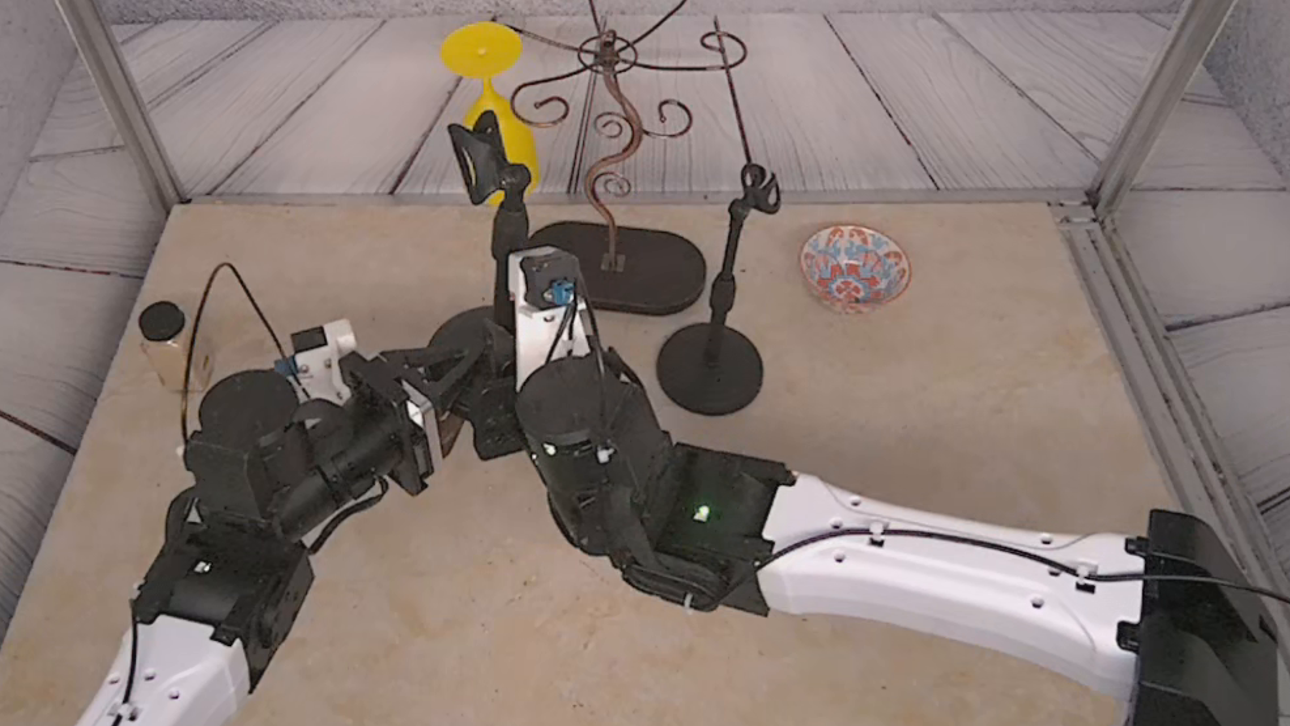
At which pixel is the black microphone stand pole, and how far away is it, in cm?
(754, 182), 92.4 cm
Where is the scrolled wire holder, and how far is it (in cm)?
(612, 58), 92.0 cm
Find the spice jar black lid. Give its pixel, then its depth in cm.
(162, 319), 100.1 cm
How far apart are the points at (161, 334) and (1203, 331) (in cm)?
112.1
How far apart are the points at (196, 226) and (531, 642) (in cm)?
68.0
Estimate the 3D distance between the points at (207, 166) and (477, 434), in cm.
77.2
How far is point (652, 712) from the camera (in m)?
0.840
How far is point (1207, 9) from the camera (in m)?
1.041
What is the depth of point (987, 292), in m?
1.140
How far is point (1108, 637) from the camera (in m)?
0.439
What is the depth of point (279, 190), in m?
1.278
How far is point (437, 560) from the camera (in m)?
0.934
